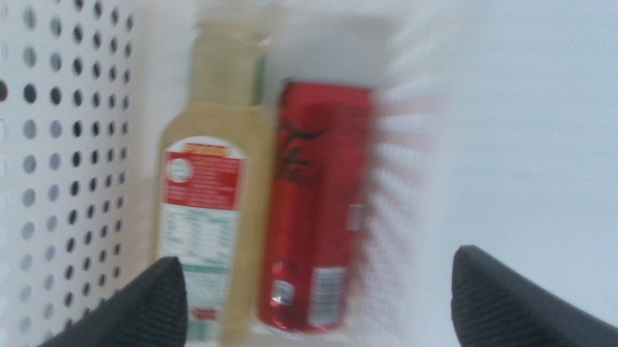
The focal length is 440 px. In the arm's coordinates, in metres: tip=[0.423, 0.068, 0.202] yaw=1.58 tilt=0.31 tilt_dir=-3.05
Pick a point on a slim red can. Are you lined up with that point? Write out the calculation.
Slim red can: at (319, 203)
Going straight down, the gripper lands at: (324, 216)
Error right in the picture ≈ -0.003 m
Error up in the picture ≈ 0.008 m
Picture right, in the arm's axes = (cos(yaw), sin(yaw)) = (cos(1.58), sin(1.58)) = (-0.009, 1.000)
Picture up, in the arm's axes = (-sin(yaw), cos(yaw)) = (-1.000, -0.009)
Move = error right · picture right + error up · picture up = -0.003 · (-0.009, 1.000) + 0.008 · (-1.000, -0.009) = (-0.008, -0.003) m
Target = tip + move = (0.423, 0.068) + (-0.008, -0.003) = (0.415, 0.065) m
Length of the move = √((-0.008)² + (-0.003)²) = 0.009 m
Lined up (within 0.02 m)? 0.009 < 0.02, so yes
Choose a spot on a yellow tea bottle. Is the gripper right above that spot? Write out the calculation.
Yellow tea bottle: at (208, 183)
Going straight down, the gripper lands at: (324, 216)
Error right in the picture ≈ -0.058 m
Error up in the picture ≈ 0.023 m
Picture right, in the arm's axes = (cos(yaw), sin(yaw)) = (cos(1.58), sin(1.58)) = (-0.009, 1.000)
Picture up, in the arm's axes = (-sin(yaw), cos(yaw)) = (-1.000, -0.009)
Move = error right · picture right + error up · picture up = -0.058 · (-0.009, 1.000) + 0.023 · (-1.000, -0.009) = (-0.022, -0.058) m
Target = tip + move = (0.423, 0.068) + (-0.022, -0.058) = (0.401, 0.010) m
Length of the move = √((-0.022)² + (-0.058)²) = 0.062 m
Lined up (within 0.02 m)? 0.062 ≥ 0.02, so no
